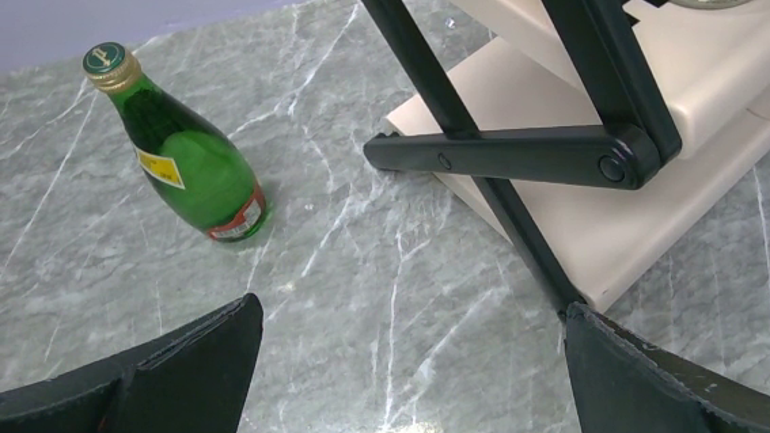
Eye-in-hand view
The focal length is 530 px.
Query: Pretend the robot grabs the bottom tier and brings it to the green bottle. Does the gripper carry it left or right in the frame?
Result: left
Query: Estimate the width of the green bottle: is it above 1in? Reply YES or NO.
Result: YES
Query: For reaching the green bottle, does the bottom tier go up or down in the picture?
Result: up
